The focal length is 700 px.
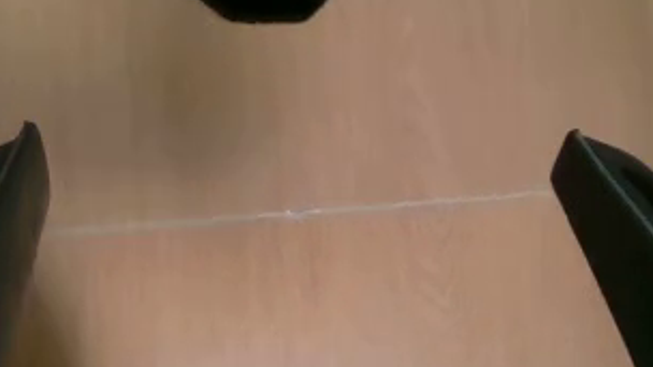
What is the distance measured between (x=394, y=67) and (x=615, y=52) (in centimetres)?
23.9

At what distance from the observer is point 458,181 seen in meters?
0.760

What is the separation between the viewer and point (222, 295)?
2.381 feet

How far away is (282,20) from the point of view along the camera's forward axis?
0.414 m

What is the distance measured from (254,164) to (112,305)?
20.9 cm

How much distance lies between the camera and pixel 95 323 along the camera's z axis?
71.0 cm

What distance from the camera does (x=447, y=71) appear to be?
764 mm

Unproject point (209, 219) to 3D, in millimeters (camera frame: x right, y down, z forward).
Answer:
(-122, 38, 728)

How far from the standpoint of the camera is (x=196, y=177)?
72.8cm

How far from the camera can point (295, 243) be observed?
2.417 ft

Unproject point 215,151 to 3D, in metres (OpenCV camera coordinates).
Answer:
(-0.116, -0.034, 0.732)

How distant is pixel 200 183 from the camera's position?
2.390ft

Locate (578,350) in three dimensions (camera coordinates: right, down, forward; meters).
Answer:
(0.263, 0.176, 0.766)

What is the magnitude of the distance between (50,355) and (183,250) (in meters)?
0.177

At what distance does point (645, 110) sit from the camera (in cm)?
78.7

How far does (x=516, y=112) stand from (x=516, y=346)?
0.810ft

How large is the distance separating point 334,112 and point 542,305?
29.9cm

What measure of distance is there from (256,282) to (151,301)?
112 millimetres
